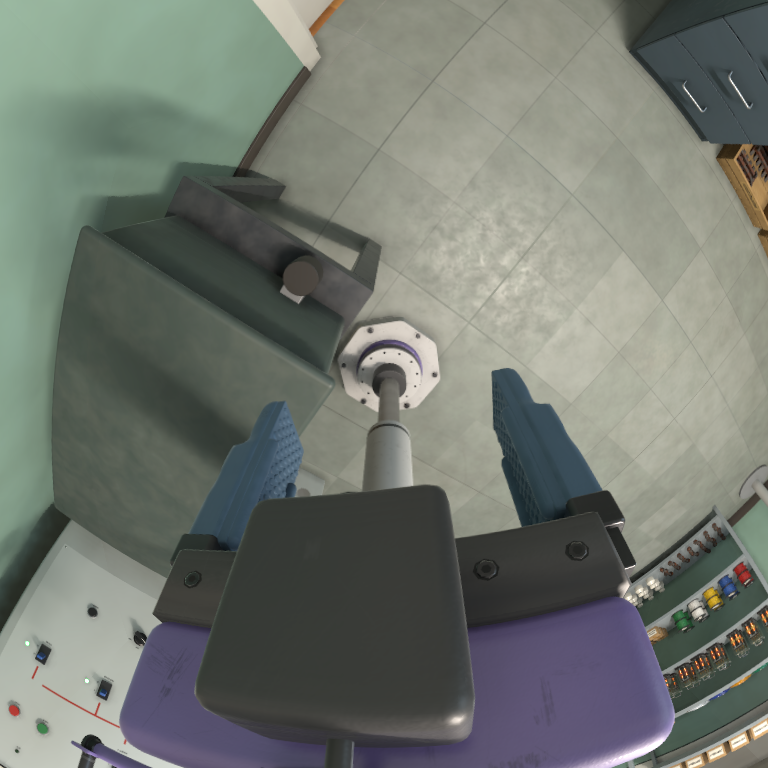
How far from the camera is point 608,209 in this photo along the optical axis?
42.71 inches

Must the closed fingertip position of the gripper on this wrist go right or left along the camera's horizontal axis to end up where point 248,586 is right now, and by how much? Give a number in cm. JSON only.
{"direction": "left", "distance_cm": 2.1}

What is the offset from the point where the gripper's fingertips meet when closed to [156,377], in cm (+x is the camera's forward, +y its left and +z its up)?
(30.5, 32.0, 2.2)

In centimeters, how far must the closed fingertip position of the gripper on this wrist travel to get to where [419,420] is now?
137.7

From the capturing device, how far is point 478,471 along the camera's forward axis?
1651mm

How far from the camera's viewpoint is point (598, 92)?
0.878m

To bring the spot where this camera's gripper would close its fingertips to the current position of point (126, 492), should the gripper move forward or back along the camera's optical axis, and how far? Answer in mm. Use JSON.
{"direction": "forward", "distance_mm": 426}

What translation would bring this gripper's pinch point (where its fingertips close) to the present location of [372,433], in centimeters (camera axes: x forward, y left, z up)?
(79.5, 3.2, -11.3)

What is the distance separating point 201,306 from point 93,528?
0.681m

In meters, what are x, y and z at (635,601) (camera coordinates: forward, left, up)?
(2.144, -1.955, -1.691)

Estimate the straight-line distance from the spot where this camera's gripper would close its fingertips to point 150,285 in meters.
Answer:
0.404

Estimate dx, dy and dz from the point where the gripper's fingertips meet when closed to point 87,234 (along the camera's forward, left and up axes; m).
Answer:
(0.204, 0.392, 0.209)

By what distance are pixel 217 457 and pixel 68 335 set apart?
308mm

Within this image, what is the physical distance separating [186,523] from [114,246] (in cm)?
49.8

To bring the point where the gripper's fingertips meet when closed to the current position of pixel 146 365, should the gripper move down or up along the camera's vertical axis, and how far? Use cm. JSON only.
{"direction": "up", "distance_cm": 3.8}

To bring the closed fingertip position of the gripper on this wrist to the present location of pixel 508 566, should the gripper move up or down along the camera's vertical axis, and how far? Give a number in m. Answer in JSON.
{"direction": "down", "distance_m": 0.021}

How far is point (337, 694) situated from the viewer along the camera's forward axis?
29 mm

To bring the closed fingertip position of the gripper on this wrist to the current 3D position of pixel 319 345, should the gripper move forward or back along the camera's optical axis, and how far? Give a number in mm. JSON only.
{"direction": "forward", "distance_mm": 383}

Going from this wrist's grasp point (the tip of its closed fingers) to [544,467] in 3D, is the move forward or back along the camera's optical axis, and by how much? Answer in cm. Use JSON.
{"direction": "back", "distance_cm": 6.3}

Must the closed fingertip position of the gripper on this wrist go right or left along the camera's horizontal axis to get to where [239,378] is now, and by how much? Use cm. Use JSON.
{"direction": "left", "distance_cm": 18.8}
